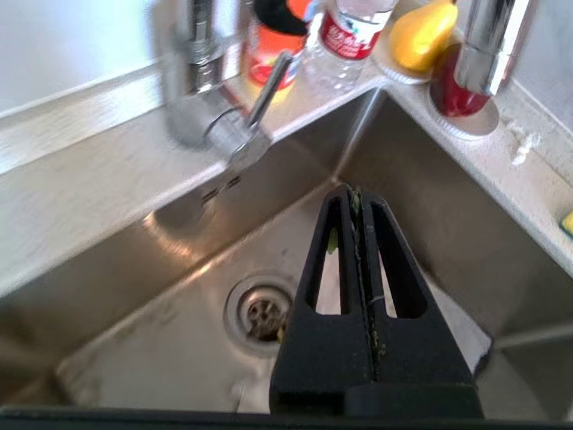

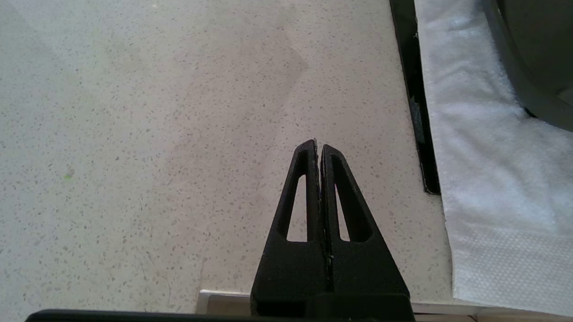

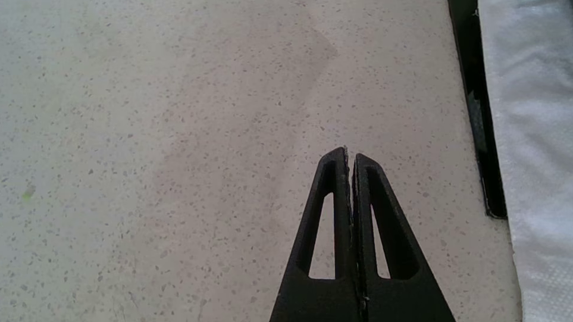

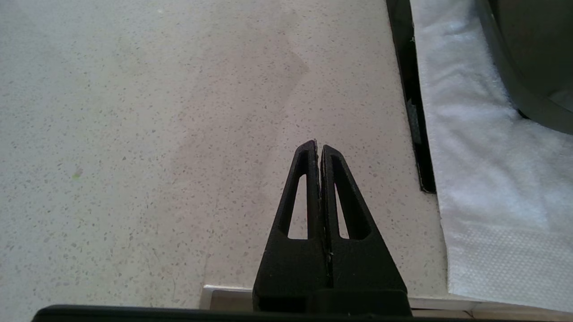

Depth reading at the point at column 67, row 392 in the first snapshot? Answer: The point at column 67, row 392 in the first snapshot sits 0.499 m from the camera.
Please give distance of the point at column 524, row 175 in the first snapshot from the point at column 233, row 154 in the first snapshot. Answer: In the real scene, the point at column 524, row 175 in the first snapshot and the point at column 233, row 154 in the first snapshot are separated by 0.375 m, point to point.
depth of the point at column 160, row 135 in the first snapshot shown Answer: The scene depth at the point at column 160, row 135 in the first snapshot shown is 0.373 m.
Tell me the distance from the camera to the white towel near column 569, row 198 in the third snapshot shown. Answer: In camera coordinates, the white towel near column 569, row 198 in the third snapshot shown has a depth of 0.258 m.
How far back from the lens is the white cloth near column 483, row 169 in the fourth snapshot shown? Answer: The white cloth near column 483, row 169 in the fourth snapshot shown appears at a camera distance of 0.275 m.
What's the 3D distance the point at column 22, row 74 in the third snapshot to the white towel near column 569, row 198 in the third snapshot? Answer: The straight-line distance between the point at column 22, row 74 in the third snapshot and the white towel near column 569, row 198 in the third snapshot is 0.434 m.
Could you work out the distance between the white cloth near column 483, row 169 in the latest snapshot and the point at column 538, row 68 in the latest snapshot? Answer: The real-world distance between the white cloth near column 483, row 169 in the latest snapshot and the point at column 538, row 68 in the latest snapshot is approximately 0.111 m.
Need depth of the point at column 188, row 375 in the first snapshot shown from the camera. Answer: The depth of the point at column 188, row 375 in the first snapshot shown is 0.526 m.
